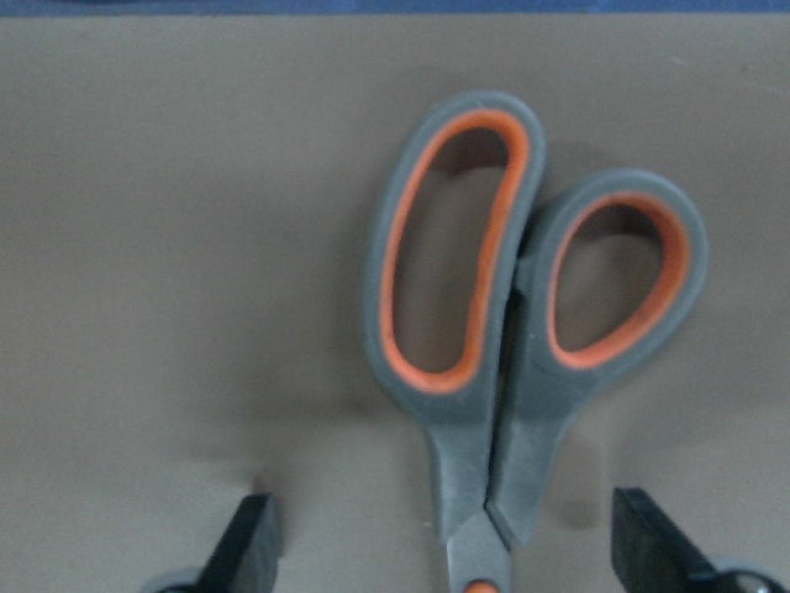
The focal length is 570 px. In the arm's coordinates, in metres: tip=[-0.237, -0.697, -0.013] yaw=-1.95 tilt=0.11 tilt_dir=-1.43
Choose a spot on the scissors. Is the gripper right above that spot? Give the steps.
Scissors: pixel (495, 429)
Where the gripper would land: (440, 504)
Error right in the image ~ 0.011 m
Error up in the image ~ 0.027 m
Image right, in the arm's axes = (cos(yaw), sin(yaw)) = (cos(-1.95), sin(-1.95)) = (-0.370, -0.929)
Image up, in the arm's axes = (-sin(yaw), cos(yaw)) = (0.929, -0.370)
Move = error right * image right + error up * image up = 0.011 * (-0.370, -0.929) + 0.027 * (0.929, -0.370) = (0.021, -0.020) m
New position = tip + move = (-0.237, -0.697) + (0.021, -0.020) = (-0.216, -0.717) m
Length of the move = sqrt(0.021**2 + (-0.020)**2) = 0.029 m
Lined up (within 0.02 m)? 0.029 >= 0.02, so no
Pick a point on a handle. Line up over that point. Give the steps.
Handle: pixel (451, 400)
Where the gripper would land: (440, 504)
Error right in the image ~ -0.001 m
Error up in the image ~ 0.035 m
Image right, in the arm's axes = (cos(yaw), sin(yaw)) = (cos(-1.95), sin(-1.95)) = (-0.370, -0.929)
Image up, in the arm's axes = (-sin(yaw), cos(yaw)) = (0.929, -0.370)
Move = error right * image right + error up * image up = -0.001 * (-0.370, -0.929) + 0.035 * (0.929, -0.370) = (0.033, -0.012) m
New position = tip + move = (-0.237, -0.697) + (0.033, -0.012) = (-0.204, -0.709) m
Length of the move = sqrt(0.033**2 + (-0.012)**2) = 0.035 m
Already lined up (within 0.02 m)? 0.035 >= 0.02, so no
